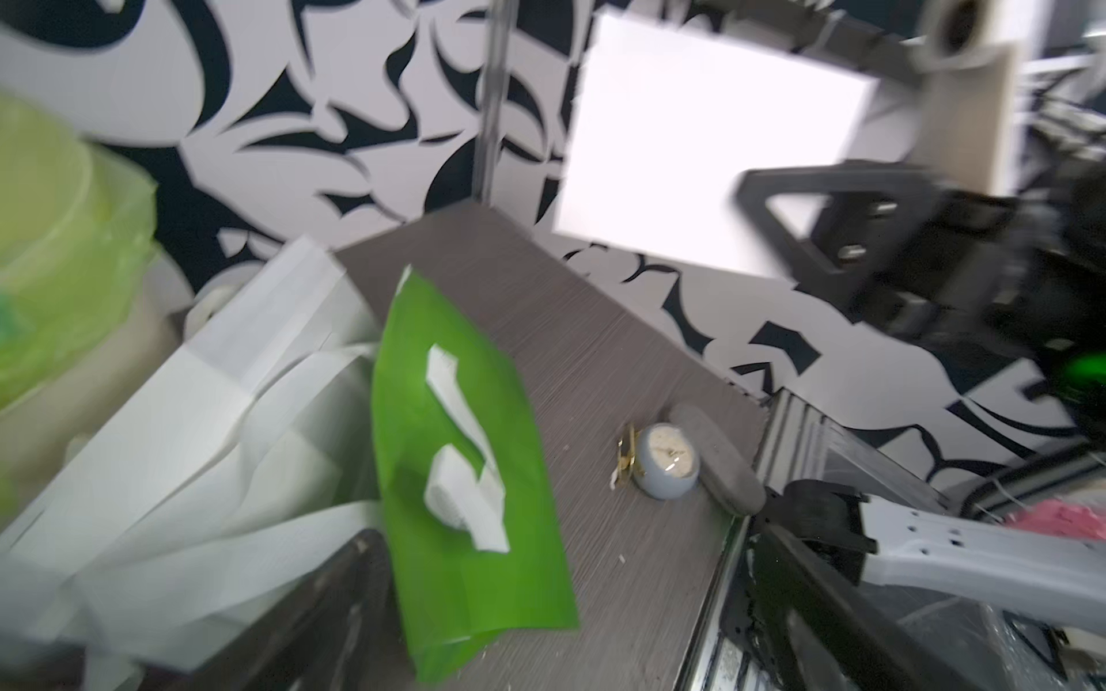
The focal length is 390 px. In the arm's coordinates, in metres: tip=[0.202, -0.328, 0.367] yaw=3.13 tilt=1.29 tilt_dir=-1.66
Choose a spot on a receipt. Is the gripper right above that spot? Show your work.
Receipt: pixel (689, 150)
Spot straight below the gripper: below the picture
Gap right in the picture ≈ 0.048 m
Gap up in the picture ≈ 0.151 m
Picture right, in the arm's axes = (cos(yaw), sin(yaw)) = (cos(3.13), sin(3.13)) = (-1.000, 0.012)
Picture up, in the arm's axes = (-sin(yaw), cos(yaw)) = (-0.012, -1.000)
Move = gap right × picture right + gap up × picture up = 0.048 × (-1.000, 0.012) + 0.151 × (-0.012, -1.000) = (-0.050, -0.150) m
New position = tip + move = (0.202, -0.328) + (-0.050, -0.150) = (0.152, -0.478) m
Length of the move = √((-0.050)² + (-0.150)²) = 0.158 m
Lined up (within 0.02 m)? 0.158 ≥ 0.02, so no
